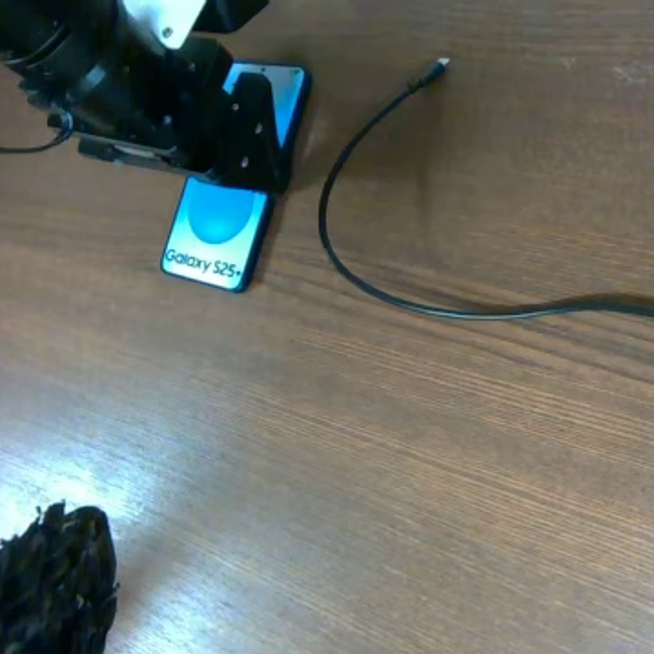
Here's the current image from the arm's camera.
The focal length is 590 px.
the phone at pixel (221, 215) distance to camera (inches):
15.7
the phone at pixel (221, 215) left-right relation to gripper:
left
